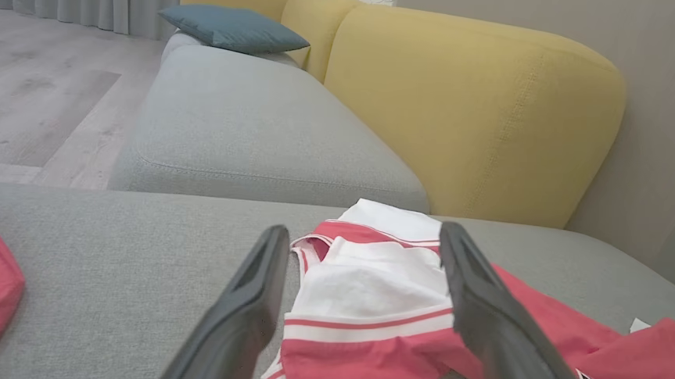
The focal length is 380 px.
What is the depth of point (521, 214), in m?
0.784
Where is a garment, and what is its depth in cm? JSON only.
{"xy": [370, 339], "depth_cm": 26.4}
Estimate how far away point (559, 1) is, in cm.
97.1
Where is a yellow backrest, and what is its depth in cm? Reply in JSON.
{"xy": [491, 101], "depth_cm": 70.8}
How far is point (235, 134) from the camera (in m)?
0.672
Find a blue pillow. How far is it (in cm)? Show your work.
Pixel: (241, 30)
Edge pixels: (160, 12), (308, 44)
Size in the image = sqrt((308 - 160)^2 + (44 - 12)^2) = 151 px
Actual size ≈ 65.9 cm
Depth = focal length * actual size / size in the image = 380 * 65.9 / 151 = 165.8 cm
